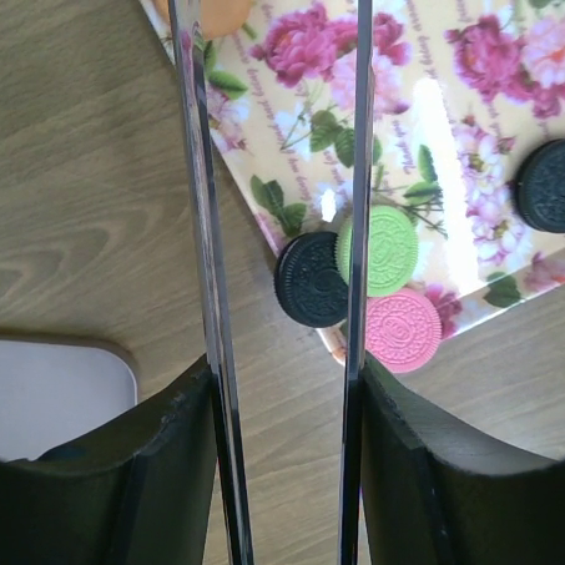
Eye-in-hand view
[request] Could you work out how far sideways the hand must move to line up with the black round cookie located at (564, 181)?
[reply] 13.3 cm right
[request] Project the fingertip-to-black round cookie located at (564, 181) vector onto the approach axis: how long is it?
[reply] 11.1 cm
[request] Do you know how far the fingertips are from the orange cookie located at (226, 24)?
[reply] 14.2 cm
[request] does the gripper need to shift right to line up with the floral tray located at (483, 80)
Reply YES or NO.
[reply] YES
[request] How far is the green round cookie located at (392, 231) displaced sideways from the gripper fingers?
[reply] 5.0 cm right
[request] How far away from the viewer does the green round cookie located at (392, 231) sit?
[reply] 23.5 cm
